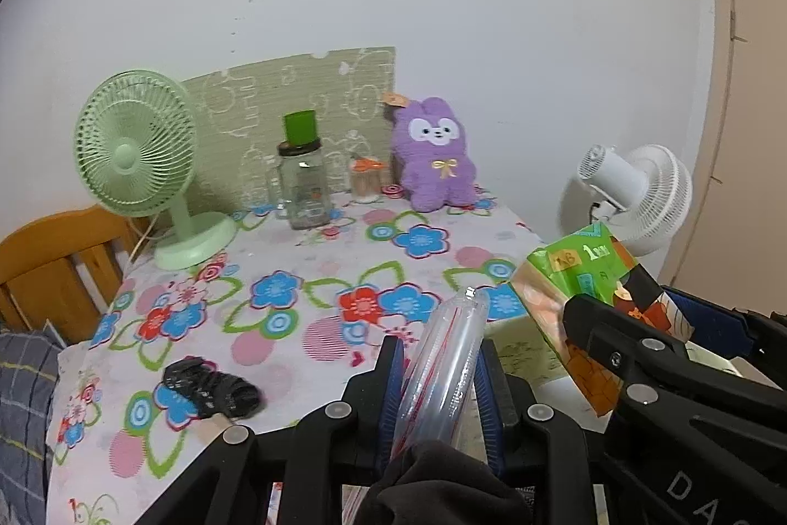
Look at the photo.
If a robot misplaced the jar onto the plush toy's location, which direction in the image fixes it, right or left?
left
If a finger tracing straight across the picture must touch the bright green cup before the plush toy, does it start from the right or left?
left
